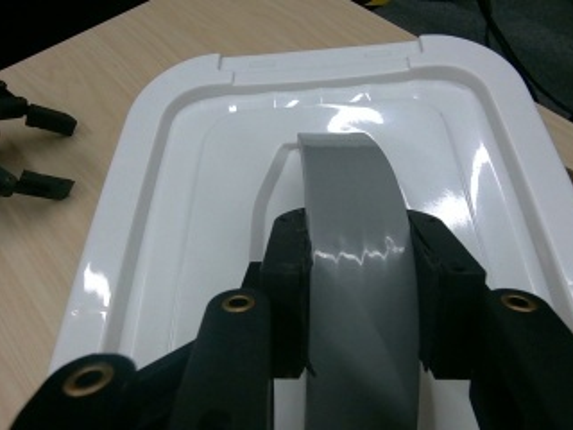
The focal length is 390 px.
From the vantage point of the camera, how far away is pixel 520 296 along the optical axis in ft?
0.226

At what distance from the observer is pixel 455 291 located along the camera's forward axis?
0.072 m

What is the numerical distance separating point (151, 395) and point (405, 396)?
0.050 meters

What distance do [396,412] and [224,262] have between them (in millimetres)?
119

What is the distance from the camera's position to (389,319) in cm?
8.1

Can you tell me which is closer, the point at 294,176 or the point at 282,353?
the point at 282,353

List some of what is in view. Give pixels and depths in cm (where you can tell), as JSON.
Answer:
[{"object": "lid", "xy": [165, 196]}, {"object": "handle", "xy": [357, 260], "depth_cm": 8.4}]

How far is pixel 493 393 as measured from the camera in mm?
64

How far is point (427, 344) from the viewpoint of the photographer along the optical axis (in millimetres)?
78

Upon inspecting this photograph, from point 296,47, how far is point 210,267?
1.230 ft

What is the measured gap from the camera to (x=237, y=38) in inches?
19.39

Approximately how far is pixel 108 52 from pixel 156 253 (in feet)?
1.325

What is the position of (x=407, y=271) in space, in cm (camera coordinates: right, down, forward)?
(2.7, 1.2, 8.3)

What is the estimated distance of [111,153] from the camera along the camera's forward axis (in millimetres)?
410

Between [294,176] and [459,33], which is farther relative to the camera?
[459,33]

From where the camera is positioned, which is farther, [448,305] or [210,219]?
[210,219]

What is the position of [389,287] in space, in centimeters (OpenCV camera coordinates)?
(2.2, 1.6, 8.2)

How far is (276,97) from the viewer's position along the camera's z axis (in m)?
0.225
